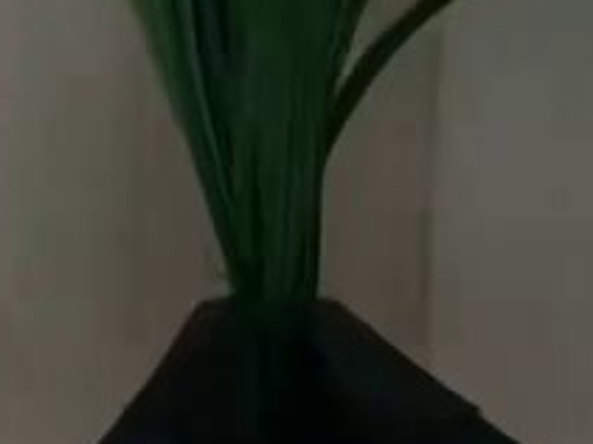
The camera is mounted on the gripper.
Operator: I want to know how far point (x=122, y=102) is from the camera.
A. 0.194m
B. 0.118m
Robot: B. 0.118m
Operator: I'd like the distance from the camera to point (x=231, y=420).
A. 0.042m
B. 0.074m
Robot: B. 0.074m
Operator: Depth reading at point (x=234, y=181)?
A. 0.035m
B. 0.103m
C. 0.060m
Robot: B. 0.103m
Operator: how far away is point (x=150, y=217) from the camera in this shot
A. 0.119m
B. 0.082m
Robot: A. 0.119m
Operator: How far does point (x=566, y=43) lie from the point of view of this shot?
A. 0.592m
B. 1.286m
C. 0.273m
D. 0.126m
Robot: D. 0.126m
